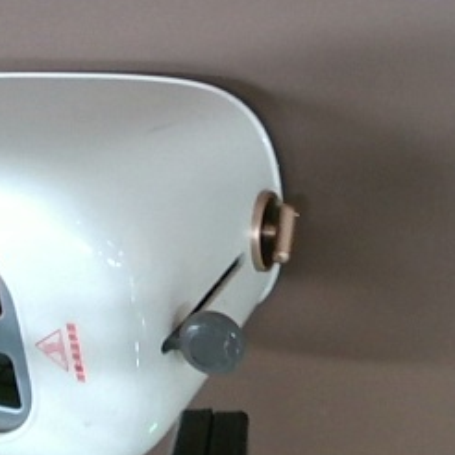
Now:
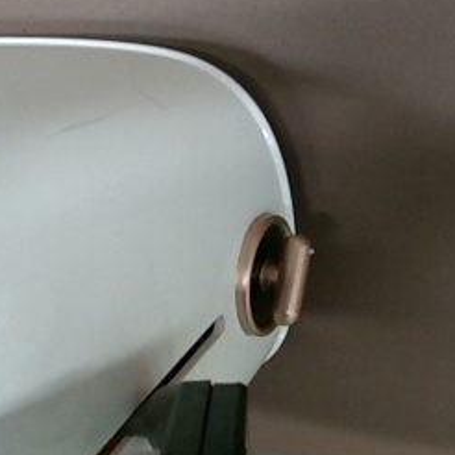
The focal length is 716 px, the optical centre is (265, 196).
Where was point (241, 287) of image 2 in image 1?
[253, 238]
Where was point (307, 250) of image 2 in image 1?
[294, 214]
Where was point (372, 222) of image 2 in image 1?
[333, 199]
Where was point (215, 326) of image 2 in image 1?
[239, 260]
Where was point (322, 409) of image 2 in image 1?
[298, 339]
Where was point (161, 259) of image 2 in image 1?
[211, 212]
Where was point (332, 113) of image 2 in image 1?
[305, 125]
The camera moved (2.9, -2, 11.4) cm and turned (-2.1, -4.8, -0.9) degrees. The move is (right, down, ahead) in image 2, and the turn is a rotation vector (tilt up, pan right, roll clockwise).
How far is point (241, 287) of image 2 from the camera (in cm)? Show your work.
Match in image 1: (253, 238)
Lens distortion: small
With the camera's turn undone = (253, 238) rotated by (2.1, 4.8, 0.9) degrees = (313, 212)
Disparity in y = 212 - 287 = -75 px
Pixels from centre = 212 - 196 = 16 px
Depth = (focal length * move down - pixels from centre * move ahead) / disparity = (716 * (-2) - 16 * 11.4) / (-75) = (-1432 - 182.4) / (-75) = -1614.4 / (-75) = 21.5 cm
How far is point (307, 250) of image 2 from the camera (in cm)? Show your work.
Match in image 1: (294, 214)
Lens distortion: small
With the camera's turn undone = (294, 214) rotated by (2.1, 4.8, 0.9) degrees = (354, 189)
Disparity in y = 189 - 250 = -61 px
Pixels from centre = 189 - 196 = -7 px
Depth = (focal length * move down - pixels from centre * move ahead) / disparity = (716 * (-2) - (-7) * 11.4) / (-61) = (-1432 - (-79.8)) / (-61) = -1352.2 / (-61) = 22.2 cm
